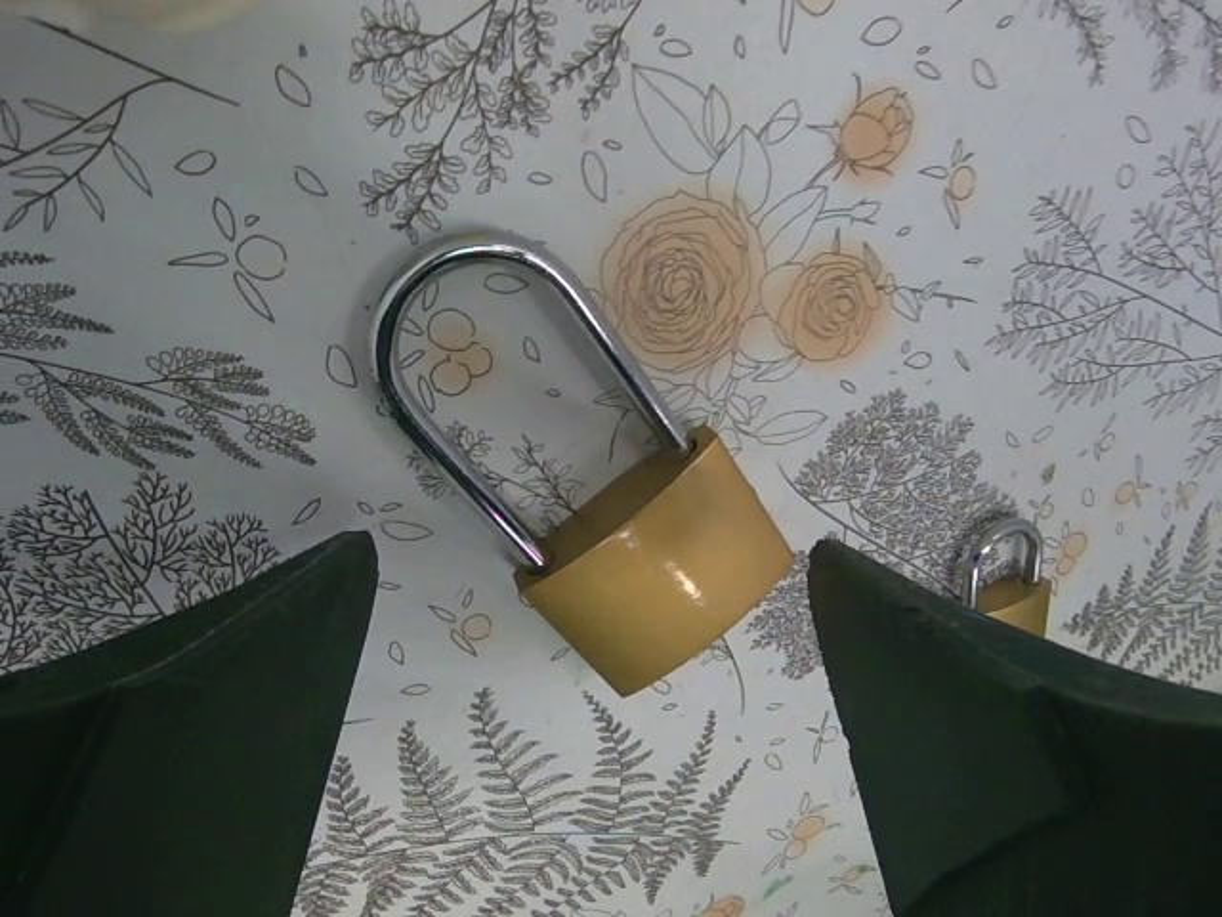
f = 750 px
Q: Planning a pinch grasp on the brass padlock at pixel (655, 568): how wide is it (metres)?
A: 0.046 metres.
